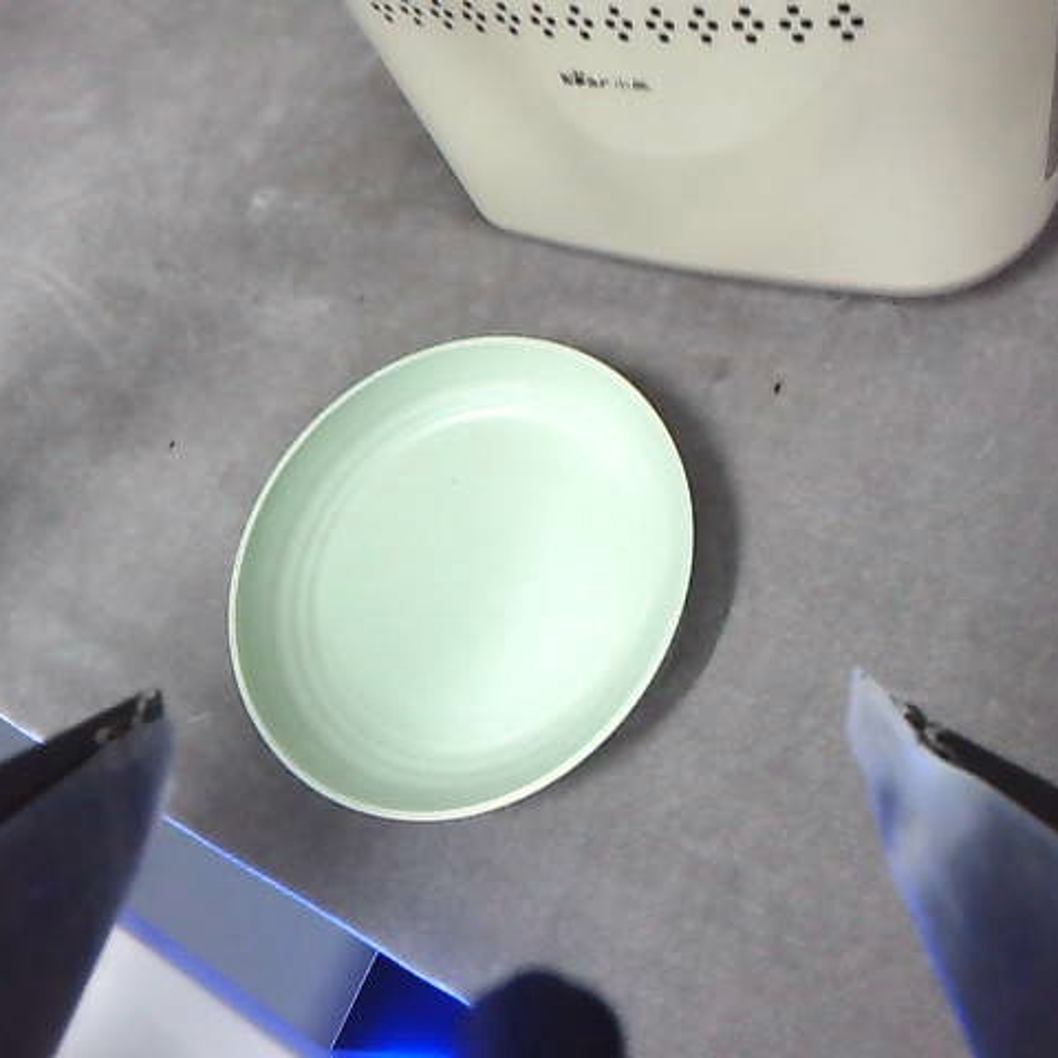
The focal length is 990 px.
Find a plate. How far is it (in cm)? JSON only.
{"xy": [463, 560], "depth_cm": 40.4}
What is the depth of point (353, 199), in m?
0.521
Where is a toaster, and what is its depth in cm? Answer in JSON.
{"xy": [865, 144], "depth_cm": 29.9}
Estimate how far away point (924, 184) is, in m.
0.309
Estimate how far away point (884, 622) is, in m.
0.341
